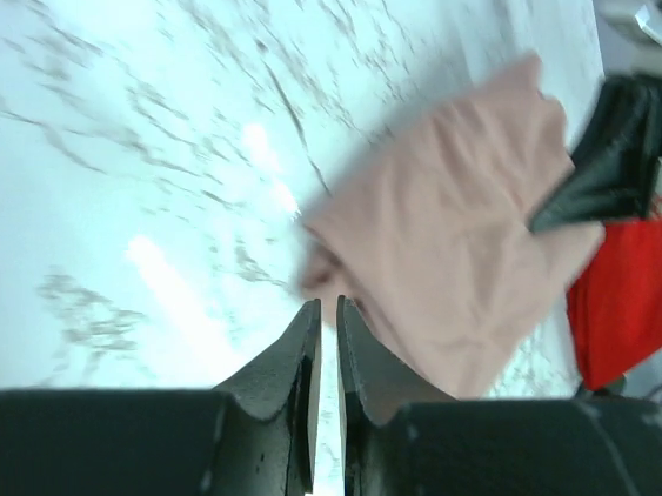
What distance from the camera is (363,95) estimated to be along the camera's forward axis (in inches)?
12.23

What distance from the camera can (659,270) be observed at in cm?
56.7

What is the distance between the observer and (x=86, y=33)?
197 mm

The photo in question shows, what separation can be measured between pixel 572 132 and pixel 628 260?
16.4 centimetres

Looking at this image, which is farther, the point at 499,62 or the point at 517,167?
the point at 499,62

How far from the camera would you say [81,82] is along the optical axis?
0.197 metres

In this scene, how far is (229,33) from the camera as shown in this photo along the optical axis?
0.796ft

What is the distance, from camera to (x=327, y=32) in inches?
11.31

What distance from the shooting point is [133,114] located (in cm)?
21.2

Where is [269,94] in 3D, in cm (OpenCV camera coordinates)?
(-3.5, -8.7, 26.1)

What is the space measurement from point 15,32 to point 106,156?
56 millimetres

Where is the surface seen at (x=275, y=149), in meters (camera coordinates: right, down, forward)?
(-0.032, -0.056, 0.266)

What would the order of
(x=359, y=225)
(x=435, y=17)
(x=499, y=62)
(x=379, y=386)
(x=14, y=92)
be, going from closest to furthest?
(x=379, y=386)
(x=14, y=92)
(x=359, y=225)
(x=435, y=17)
(x=499, y=62)

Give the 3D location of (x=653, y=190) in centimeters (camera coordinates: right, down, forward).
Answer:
(23.2, -4.1, 32.8)

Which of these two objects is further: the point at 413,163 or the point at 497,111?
the point at 497,111

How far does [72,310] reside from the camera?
0.198 m

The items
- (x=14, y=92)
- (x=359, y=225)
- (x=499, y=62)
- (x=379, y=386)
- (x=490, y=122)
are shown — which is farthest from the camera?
(x=499, y=62)

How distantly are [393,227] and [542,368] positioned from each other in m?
0.342

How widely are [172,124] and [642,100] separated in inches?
12.02

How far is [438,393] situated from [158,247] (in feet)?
0.578

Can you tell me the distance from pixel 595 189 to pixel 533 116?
0.074m

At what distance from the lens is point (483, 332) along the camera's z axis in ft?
1.195

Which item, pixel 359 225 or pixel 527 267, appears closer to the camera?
pixel 359 225
